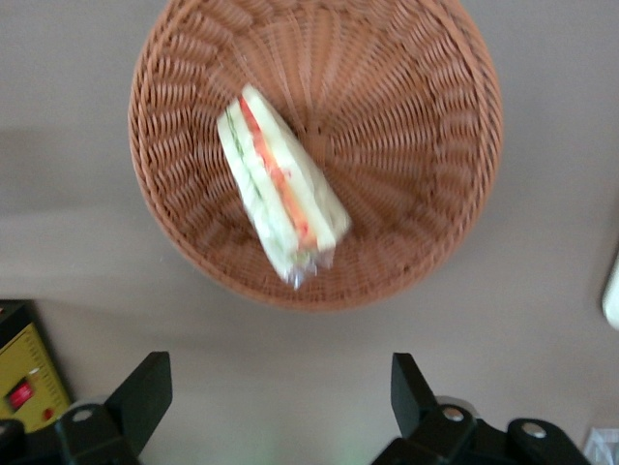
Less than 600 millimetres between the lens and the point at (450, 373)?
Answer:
yes
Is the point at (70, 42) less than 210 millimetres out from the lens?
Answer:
no
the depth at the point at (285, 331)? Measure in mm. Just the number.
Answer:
445
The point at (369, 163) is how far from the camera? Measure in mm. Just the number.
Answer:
340
